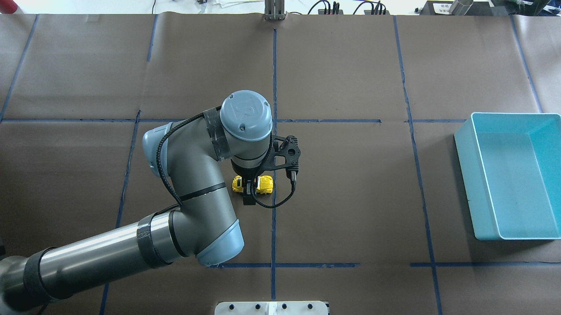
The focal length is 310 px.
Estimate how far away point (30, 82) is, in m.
0.933
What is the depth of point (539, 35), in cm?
102.3
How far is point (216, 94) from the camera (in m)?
0.931
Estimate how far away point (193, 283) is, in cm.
73.9
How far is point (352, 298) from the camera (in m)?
0.732
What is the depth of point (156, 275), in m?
0.744
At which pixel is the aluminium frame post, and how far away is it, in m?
(269, 7), 0.987 m
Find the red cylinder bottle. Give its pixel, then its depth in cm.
(6, 6), 114.1 cm
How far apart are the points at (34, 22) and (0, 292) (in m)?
0.973
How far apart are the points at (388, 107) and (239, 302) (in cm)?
67.7
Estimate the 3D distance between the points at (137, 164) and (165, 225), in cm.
47.4
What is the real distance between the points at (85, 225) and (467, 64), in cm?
120.9
